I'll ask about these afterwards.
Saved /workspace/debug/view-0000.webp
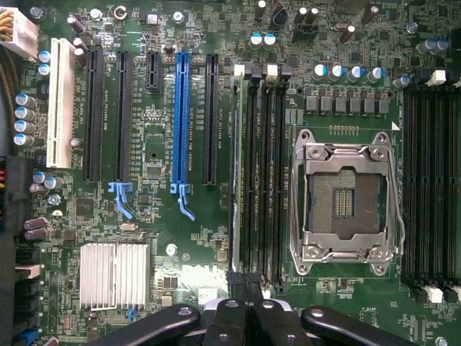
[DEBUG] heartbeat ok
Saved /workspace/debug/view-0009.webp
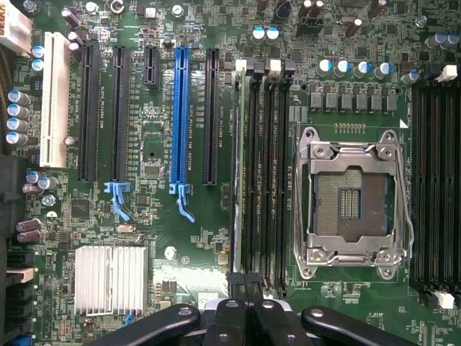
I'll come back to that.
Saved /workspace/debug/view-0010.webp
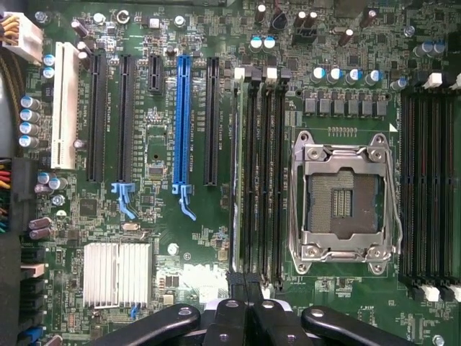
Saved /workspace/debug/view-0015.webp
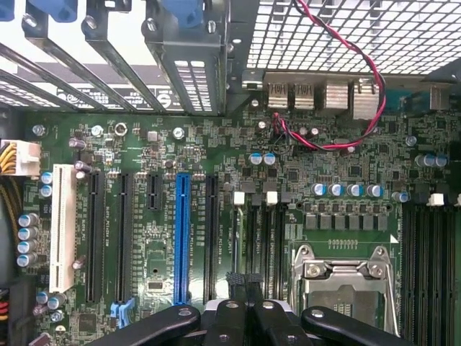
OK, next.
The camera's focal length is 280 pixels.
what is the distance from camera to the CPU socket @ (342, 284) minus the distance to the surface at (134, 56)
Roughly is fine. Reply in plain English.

It's 9 cm deeper.

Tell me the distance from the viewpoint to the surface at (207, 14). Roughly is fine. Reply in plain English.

Approximately 9 cm.

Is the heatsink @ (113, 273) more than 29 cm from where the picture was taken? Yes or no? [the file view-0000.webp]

No.

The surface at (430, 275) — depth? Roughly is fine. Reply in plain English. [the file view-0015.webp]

The surface at (430, 275) sits about 21 cm away.

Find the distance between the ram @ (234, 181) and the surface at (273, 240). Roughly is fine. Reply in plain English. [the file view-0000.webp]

I get 5 cm.

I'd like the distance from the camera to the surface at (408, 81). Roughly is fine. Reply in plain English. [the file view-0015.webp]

About 18 cm from the camera.

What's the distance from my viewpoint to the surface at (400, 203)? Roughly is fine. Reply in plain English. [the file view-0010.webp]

Roughly 21 cm.

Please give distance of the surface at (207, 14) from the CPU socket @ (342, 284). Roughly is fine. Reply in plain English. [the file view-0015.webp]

That's roughly 19 cm.

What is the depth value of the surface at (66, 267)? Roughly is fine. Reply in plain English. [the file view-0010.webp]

I'd say 20 cm.

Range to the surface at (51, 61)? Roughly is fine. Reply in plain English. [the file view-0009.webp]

18 cm.

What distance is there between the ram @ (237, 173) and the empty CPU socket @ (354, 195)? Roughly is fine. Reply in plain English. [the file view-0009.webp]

Approximately 8 cm.

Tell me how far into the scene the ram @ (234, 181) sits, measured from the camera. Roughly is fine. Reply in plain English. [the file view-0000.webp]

I'd say 20 cm.

